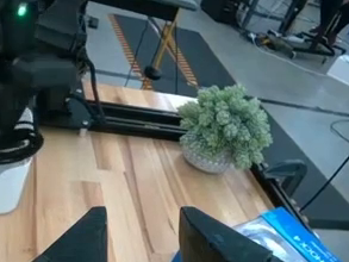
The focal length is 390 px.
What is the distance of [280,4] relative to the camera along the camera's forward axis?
5126 mm

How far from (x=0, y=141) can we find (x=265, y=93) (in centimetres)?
333.6

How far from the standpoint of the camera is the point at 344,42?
539.1cm

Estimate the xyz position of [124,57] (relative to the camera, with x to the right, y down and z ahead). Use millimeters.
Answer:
(-417, -595, 3147)

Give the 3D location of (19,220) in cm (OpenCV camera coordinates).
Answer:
(-19.0, 11.0, 44.4)

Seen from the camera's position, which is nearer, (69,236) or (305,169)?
(69,236)

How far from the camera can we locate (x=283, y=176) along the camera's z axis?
0.714 meters

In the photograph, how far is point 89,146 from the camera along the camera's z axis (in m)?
0.621

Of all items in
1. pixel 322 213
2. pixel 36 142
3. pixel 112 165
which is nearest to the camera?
pixel 36 142

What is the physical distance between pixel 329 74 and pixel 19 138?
4719 millimetres

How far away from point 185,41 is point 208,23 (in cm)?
105.6

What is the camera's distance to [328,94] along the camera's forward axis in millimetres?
4118

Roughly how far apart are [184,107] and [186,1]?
499 millimetres

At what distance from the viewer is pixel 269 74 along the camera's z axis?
4.073m

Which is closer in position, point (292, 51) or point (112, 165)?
point (112, 165)

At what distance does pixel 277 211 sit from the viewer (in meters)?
0.535

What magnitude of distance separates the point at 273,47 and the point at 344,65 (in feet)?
2.613

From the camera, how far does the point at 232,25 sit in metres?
5.152

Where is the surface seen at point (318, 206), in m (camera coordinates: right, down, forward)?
(0.817, 0.441, 2.347)

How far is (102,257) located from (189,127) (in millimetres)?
555

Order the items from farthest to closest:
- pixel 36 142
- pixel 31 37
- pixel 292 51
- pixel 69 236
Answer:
pixel 292 51
pixel 36 142
pixel 31 37
pixel 69 236

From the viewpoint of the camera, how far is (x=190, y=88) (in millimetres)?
3150

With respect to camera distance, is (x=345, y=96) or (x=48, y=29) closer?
(x=48, y=29)
